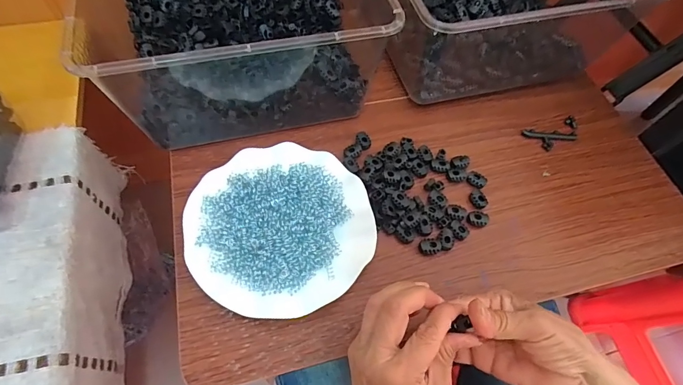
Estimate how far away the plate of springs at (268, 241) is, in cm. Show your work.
Edges: (182, 230), (377, 230)
Actual size: about 20.2 cm
Size in pixels = 377 - 182 = 195 px
Focal length: about 370 px
Depth = focal length * actual size / size in pixels = 370 * 20.2 / 195 = 38.3 cm
